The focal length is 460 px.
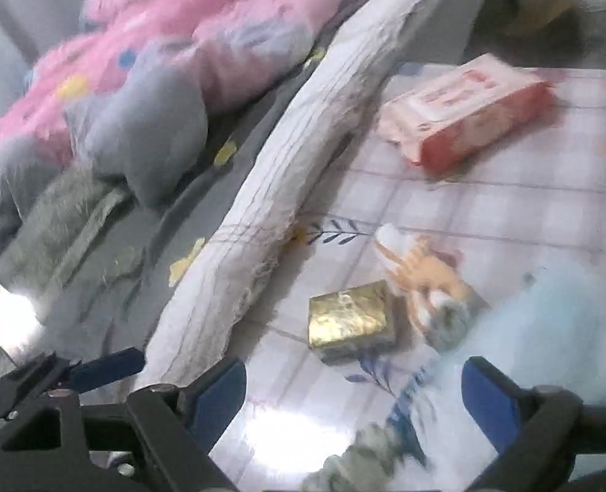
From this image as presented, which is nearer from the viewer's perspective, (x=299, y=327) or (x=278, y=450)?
(x=278, y=450)

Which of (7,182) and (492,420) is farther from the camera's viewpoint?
(7,182)

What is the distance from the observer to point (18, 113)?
1.229 metres

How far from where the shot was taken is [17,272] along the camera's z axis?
65.0 cm

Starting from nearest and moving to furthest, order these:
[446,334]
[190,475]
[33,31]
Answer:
[190,475], [446,334], [33,31]

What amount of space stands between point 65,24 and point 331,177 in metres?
3.784

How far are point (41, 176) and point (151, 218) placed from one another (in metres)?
0.414

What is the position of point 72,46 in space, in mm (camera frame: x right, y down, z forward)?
(-804, -679, 1339)

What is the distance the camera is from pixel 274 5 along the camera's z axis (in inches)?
32.98

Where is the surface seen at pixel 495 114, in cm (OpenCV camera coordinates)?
(20.4, -14.4, 45.4)

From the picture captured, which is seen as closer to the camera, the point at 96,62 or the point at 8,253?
the point at 8,253

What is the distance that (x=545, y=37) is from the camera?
1182 mm

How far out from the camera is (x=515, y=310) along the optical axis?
0.250 m

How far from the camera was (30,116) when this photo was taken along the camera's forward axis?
1.143m

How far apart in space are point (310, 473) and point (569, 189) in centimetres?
35.0

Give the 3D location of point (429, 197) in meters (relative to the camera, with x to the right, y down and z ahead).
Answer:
(0.132, -0.052, 0.473)

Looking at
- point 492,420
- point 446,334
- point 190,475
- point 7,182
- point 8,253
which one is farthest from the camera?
point 7,182

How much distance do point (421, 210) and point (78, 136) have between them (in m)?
0.619

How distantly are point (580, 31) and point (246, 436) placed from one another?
155.9 centimetres

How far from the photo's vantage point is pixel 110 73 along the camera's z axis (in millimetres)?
1065

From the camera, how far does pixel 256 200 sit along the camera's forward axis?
1.616 ft

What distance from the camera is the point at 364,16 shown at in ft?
2.605
